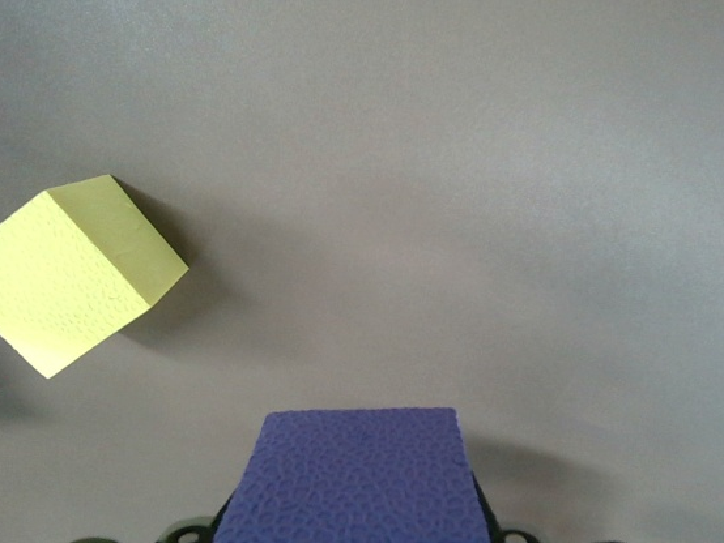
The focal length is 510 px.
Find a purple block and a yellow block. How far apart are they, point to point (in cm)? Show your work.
Purple block: at (353, 525), depth ≈ 10.9 cm
Yellow block: at (73, 266), depth ≈ 20.6 cm
Gap across the image ≈ 13.9 cm
Depth gap = 20.6 − 10.9 = 9.7 cm
Distance = √(gap across the image² + depth gap²) = √(13.9² + 9.7²) = 16.9 cm
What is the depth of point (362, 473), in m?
0.125
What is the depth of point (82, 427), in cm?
30.4
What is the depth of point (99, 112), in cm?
24.1
